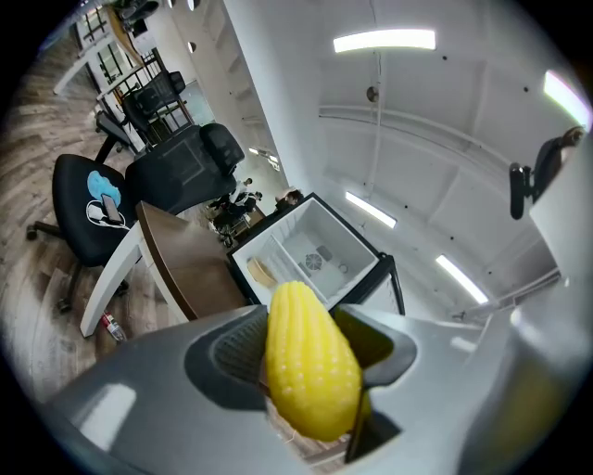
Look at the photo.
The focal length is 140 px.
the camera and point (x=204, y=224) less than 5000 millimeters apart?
yes
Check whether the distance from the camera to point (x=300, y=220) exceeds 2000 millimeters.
no
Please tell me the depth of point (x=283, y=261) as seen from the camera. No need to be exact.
about 734 millimeters
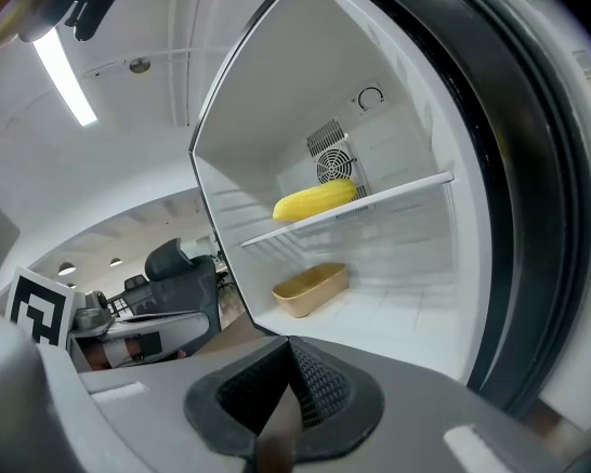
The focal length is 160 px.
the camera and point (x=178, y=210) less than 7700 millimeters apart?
yes
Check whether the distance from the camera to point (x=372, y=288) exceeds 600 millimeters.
no
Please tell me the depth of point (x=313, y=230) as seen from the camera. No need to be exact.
about 428 millimeters
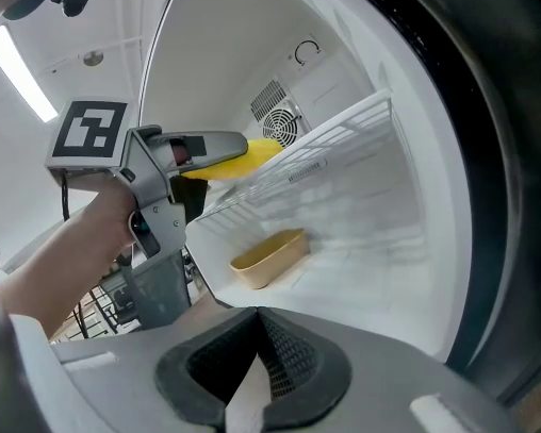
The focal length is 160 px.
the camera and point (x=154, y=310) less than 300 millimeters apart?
no
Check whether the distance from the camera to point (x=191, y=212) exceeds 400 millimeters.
no
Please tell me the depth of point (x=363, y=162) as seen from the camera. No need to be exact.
about 241 millimeters
